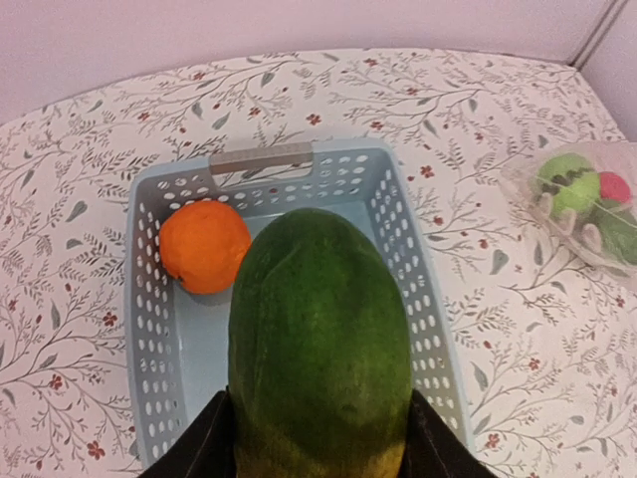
Estimate depth: the light-blue basket located at (398, 214). In metres, please. Just the number.
0.260
At what distance from the camera does the spot at (539, 412) appear? In metres, please. Just the number.
0.256
Compute the depth of the spot at (486, 285) in camera coordinates. In metres, please. Just the number.
0.309
Need depth of the spot at (98, 223) from the camera. In metres, please. Just the number.
0.309
Is the spot at (376, 119) out past 0.81m from the camera?
No.
How far is the spot at (376, 119) from the spot at (198, 358)? In metres, please. Just the number.
0.321
quick q: the spot at (262, 214) under 0.57m from the cam?
Yes.
